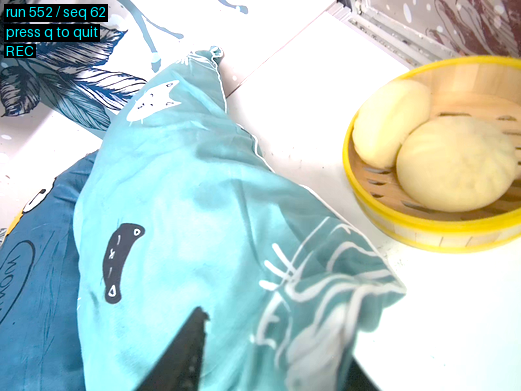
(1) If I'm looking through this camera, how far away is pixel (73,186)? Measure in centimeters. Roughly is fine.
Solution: The depth is 50 cm.
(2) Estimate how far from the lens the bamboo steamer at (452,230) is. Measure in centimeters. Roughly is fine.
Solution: Close to 17 cm.
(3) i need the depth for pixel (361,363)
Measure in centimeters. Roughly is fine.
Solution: Roughly 21 cm from the viewpoint.
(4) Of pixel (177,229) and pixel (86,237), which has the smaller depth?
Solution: Looks like pixel (177,229).
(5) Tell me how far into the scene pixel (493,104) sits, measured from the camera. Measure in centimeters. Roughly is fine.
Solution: Its depth is about 22 cm.
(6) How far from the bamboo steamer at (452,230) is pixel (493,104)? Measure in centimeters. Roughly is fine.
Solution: I'd say 14 cm.
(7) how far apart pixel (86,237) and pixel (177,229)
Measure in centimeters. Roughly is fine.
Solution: ~15 cm
